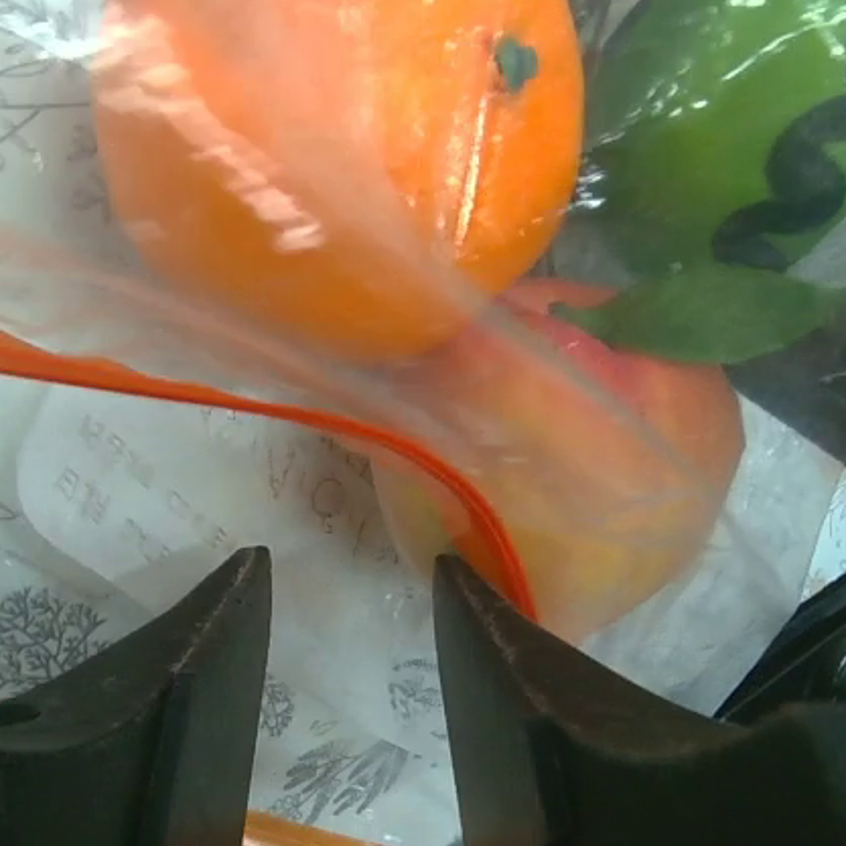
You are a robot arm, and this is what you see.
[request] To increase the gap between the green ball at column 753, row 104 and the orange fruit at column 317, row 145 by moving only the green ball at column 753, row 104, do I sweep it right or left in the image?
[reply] right
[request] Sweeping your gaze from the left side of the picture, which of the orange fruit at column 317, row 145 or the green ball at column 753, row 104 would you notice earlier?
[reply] the orange fruit
